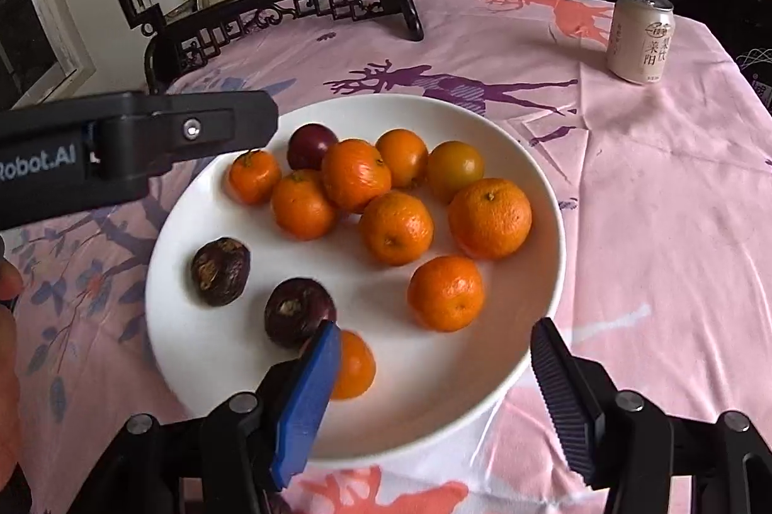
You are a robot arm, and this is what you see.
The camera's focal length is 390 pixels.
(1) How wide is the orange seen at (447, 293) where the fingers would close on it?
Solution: 3.8 cm
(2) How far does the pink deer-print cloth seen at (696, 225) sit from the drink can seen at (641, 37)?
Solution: 19.5 cm
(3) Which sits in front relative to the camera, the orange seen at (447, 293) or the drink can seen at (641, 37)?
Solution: the orange
